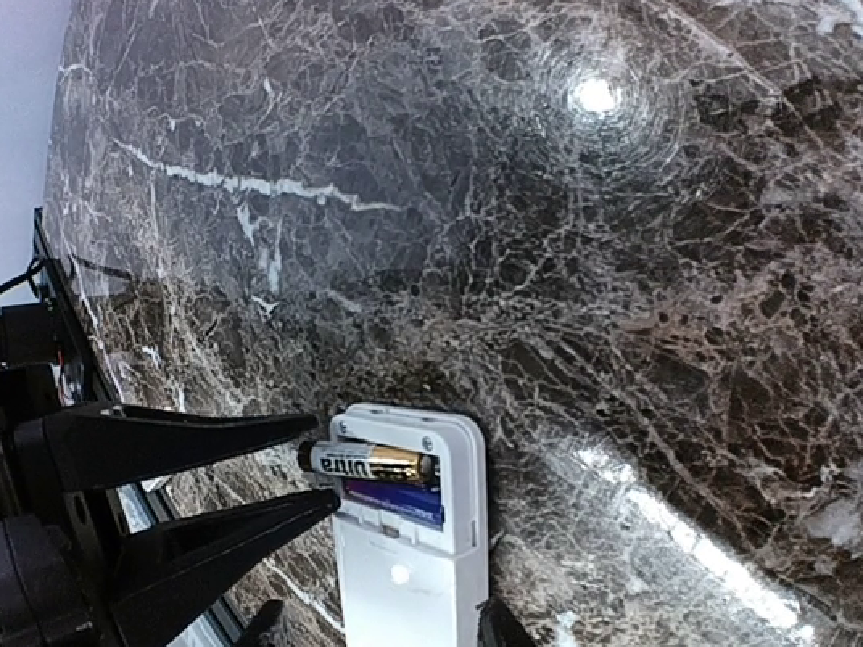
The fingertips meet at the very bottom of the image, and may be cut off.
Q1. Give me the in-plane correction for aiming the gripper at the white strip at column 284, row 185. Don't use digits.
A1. left thirty-six millimetres and up fifty-six millimetres

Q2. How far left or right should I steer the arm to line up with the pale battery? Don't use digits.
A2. left fourteen millimetres

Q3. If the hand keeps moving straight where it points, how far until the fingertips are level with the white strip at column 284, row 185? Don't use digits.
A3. one hundred thirty-nine millimetres

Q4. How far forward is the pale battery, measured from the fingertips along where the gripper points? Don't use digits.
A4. sixty-eight millimetres

